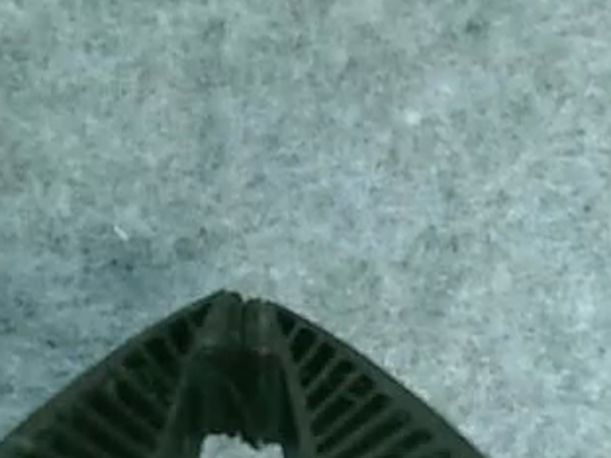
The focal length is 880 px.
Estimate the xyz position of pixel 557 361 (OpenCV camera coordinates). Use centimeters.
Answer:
(4.0, 2.1, 14.4)

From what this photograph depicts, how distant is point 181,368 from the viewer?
109mm

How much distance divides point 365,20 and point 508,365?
60 millimetres

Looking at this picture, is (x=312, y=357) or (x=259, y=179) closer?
(x=312, y=357)

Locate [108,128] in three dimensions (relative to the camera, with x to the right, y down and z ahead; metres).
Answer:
(-0.031, -0.016, 0.137)

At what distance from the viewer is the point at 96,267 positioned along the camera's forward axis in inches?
5.38

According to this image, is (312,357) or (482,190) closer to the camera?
(312,357)

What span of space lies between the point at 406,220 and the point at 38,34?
0.065 m

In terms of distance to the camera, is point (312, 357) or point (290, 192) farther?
point (290, 192)

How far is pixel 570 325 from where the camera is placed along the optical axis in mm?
144

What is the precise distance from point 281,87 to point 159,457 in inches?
2.55

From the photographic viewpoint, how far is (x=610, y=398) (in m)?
0.145

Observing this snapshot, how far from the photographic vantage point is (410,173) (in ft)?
0.464

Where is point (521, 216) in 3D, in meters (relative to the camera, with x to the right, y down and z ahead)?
(0.035, -0.002, 0.143)

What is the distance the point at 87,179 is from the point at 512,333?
7.2 cm

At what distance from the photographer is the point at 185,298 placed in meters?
0.138

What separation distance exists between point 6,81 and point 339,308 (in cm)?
6.2

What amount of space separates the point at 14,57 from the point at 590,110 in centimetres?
9.3

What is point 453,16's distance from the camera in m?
0.142

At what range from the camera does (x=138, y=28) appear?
13.7cm

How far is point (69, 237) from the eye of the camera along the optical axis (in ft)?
0.447
